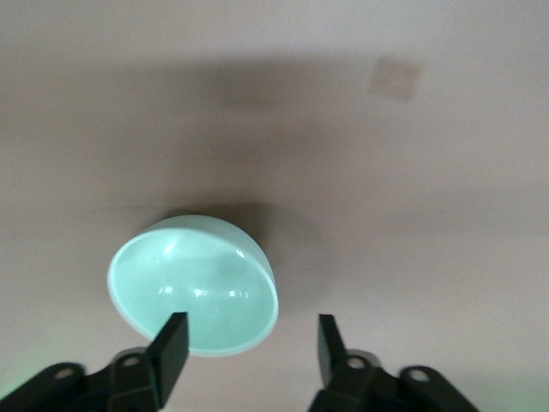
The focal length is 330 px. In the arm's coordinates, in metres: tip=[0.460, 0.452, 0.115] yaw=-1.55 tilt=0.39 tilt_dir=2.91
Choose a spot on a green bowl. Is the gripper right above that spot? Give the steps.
Green bowl: at (193, 263)
Where the gripper would land: (276, 211)
Error right in the picture ≈ -0.071 m
Error up in the picture ≈ -0.046 m
Picture right, in the arm's axes = (cos(yaw), sin(yaw)) = (cos(-1.55), sin(-1.55)) = (0.021, -1.000)
Picture up, in the arm's axes = (-sin(yaw), cos(yaw)) = (1.000, 0.021)
Move = error right · picture right + error up · picture up = -0.071 · (0.021, -1.000) + (-0.046) · (1.000, 0.021) = (-0.047, 0.070) m
Goal = tip + move = (0.460, 0.452) + (-0.047, 0.070) = (0.413, 0.522) m
Distance to move = √((-0.047)² + 0.070²) = 0.084 m
Lined up (within 0.02 m)? 0.084 ≥ 0.02, so no
